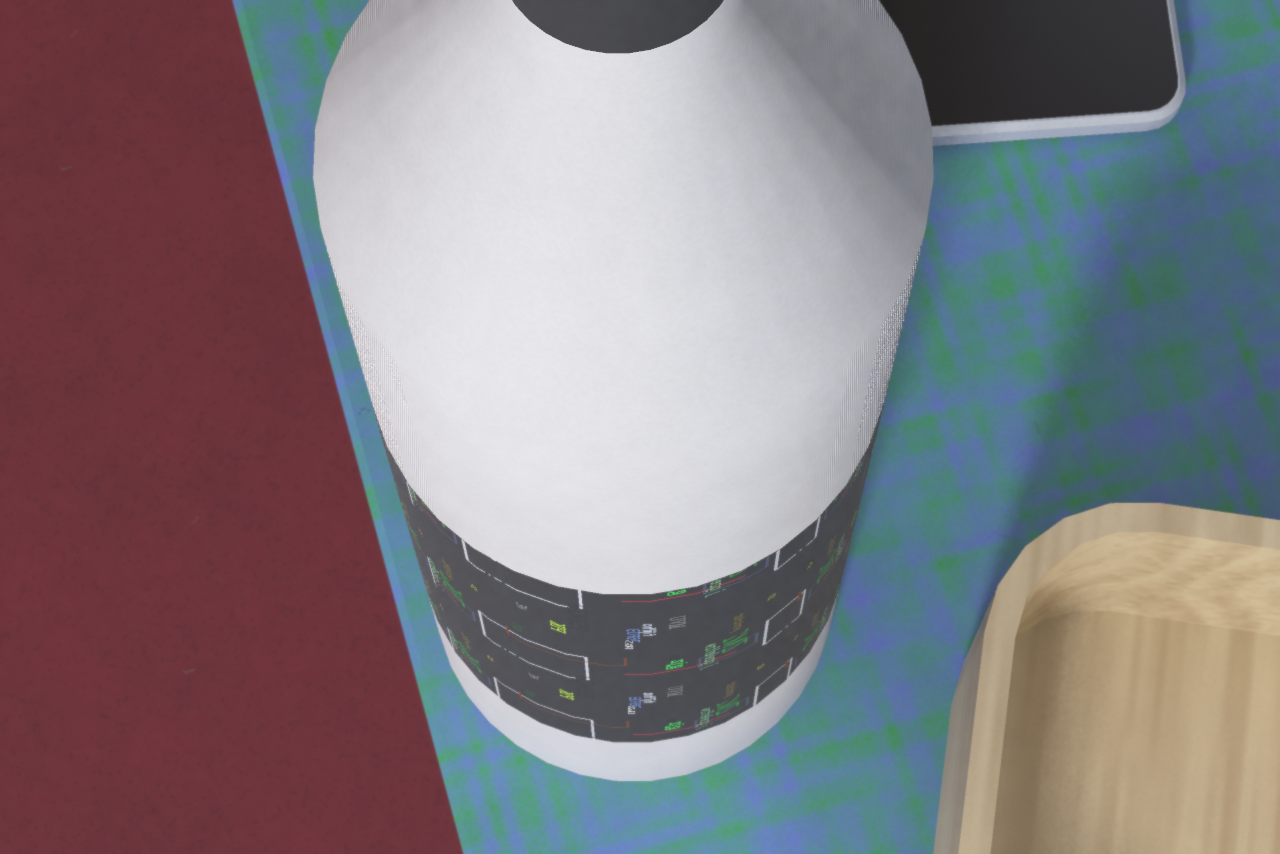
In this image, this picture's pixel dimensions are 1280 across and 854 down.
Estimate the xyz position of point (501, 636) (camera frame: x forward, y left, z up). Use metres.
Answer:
(0.512, 0.025, -0.038)

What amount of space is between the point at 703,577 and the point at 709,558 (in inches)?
0.41

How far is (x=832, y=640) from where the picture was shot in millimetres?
615

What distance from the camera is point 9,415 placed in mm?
1565

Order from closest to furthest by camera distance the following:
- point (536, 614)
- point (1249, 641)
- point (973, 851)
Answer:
point (536, 614) < point (973, 851) < point (1249, 641)

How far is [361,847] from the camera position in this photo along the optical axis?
1488mm

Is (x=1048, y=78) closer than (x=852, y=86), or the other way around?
(x=852, y=86)

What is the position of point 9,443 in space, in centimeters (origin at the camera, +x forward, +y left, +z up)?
(156.0, 35.0, -0.9)

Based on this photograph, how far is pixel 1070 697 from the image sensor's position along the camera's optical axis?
1.993ft

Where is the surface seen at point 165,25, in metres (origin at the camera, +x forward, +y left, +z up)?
(1.640, 0.277, 0.234)

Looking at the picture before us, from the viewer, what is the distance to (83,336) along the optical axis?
1.579 meters

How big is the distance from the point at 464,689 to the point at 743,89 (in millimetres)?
282

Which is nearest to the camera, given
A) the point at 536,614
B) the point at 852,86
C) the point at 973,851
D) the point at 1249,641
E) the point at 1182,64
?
the point at 852,86

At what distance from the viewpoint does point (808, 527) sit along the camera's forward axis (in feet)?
1.516

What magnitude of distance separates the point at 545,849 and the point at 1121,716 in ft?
0.417

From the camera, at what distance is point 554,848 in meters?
0.601

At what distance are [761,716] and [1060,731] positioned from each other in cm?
6.8

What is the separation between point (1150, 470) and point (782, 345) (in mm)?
266

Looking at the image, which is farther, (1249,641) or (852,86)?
(1249,641)

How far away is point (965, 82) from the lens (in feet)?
2.126

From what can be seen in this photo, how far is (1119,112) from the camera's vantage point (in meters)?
0.645

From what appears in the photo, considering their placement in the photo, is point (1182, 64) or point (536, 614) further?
point (1182, 64)

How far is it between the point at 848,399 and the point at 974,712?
15.1cm
